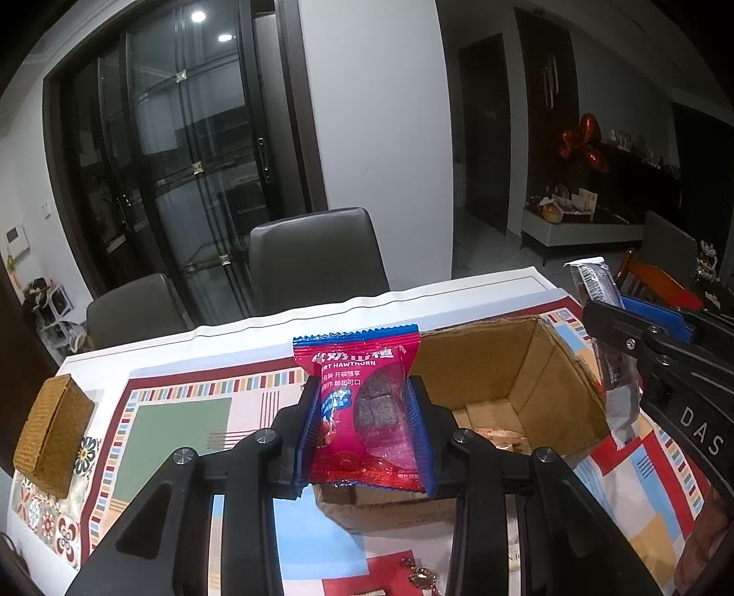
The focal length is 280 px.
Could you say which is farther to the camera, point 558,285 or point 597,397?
point 558,285

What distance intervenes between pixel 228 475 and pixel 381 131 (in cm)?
124.9

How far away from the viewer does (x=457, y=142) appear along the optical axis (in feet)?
9.35

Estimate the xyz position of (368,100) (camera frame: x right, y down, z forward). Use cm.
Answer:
(1.8, -86.8, 92.1)

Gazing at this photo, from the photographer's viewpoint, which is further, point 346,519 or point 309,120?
point 309,120

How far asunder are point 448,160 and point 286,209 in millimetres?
802

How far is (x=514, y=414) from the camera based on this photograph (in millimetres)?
316

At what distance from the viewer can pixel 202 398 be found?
40.6 centimetres

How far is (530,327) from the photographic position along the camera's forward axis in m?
0.26

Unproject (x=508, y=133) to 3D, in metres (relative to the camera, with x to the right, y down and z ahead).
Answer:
(1.344, -1.656, 1.977)

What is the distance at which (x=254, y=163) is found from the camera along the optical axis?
1106 millimetres

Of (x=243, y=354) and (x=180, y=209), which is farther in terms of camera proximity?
(x=180, y=209)

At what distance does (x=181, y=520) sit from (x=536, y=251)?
2738 millimetres

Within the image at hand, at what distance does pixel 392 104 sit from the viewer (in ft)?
3.10

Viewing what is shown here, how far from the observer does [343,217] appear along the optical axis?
776 mm

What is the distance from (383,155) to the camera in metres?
1.08

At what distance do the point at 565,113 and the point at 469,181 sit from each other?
158.6cm

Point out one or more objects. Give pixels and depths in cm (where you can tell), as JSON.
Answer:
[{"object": "cardboard box", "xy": [519, 367], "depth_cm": 29.8}, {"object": "red snack packet", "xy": [363, 404], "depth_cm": 9.7}, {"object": "woven basket", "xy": [53, 429]}]
